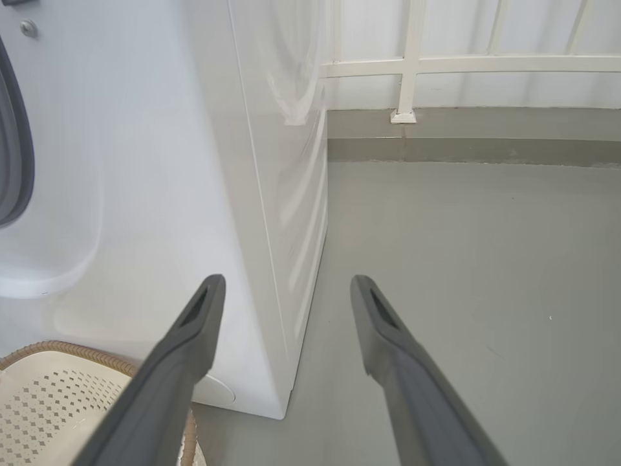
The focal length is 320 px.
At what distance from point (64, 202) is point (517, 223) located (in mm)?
828

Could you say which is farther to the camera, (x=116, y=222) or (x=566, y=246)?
(x=566, y=246)

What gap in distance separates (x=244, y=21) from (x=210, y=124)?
2.94 inches

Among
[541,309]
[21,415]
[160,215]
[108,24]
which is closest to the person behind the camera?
[108,24]

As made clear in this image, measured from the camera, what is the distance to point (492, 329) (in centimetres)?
52.3

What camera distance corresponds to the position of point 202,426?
15.65 inches

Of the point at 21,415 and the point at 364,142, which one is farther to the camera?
the point at 364,142

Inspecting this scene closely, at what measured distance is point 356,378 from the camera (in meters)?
0.46

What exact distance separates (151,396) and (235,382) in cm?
30.9

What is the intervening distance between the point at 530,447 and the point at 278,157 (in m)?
0.45

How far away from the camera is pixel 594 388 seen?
43.9cm

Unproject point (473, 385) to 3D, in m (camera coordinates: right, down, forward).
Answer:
(0.227, 0.214, 0.448)

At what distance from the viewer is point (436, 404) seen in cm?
6.2

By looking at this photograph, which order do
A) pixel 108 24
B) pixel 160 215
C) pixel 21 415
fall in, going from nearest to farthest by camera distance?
pixel 108 24, pixel 160 215, pixel 21 415

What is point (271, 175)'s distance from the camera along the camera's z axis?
26.2cm

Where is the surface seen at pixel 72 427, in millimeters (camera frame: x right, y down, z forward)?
(-340, 277, 390)

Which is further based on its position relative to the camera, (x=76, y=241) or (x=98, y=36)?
(x=76, y=241)

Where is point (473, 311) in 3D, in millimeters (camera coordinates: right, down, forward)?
(272, 134, 554)

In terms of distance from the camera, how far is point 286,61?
0.29 meters

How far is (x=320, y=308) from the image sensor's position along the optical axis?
560 mm

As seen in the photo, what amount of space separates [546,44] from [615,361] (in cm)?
88.2

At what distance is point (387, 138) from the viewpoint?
976mm

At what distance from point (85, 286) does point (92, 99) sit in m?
0.18
